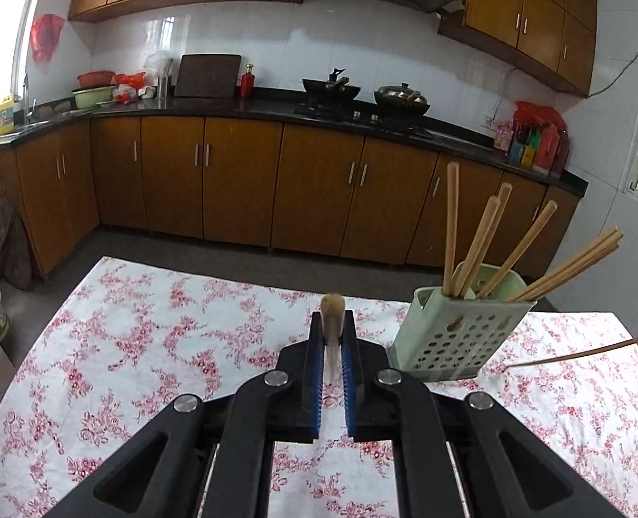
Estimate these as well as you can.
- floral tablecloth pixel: (143,342)
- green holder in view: YES
